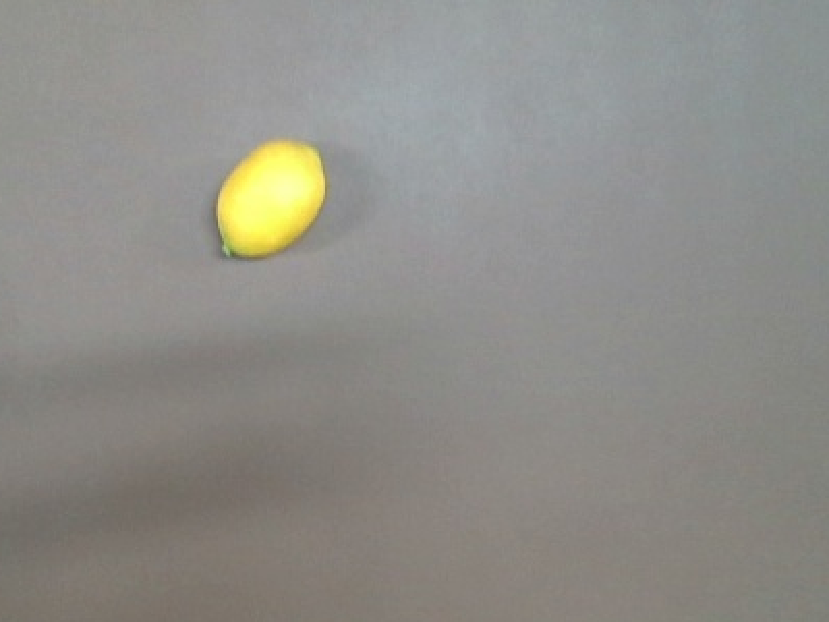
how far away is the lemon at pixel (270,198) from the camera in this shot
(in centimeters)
52.5cm
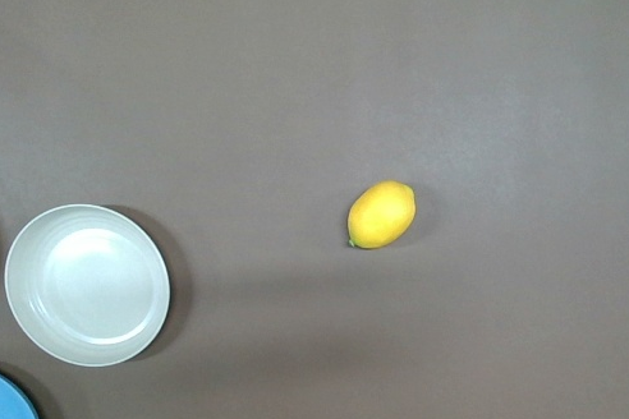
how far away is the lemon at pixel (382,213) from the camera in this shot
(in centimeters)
53.7cm
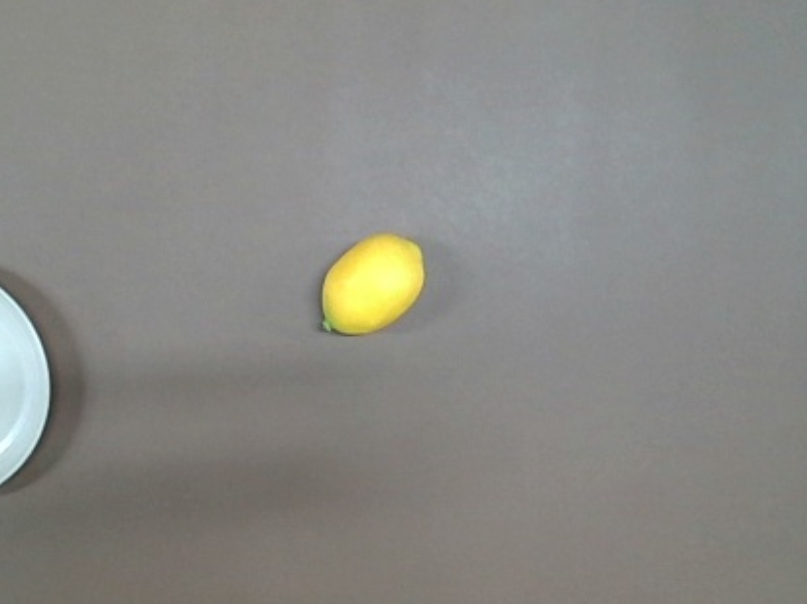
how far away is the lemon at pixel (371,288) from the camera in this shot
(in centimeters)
55.4cm
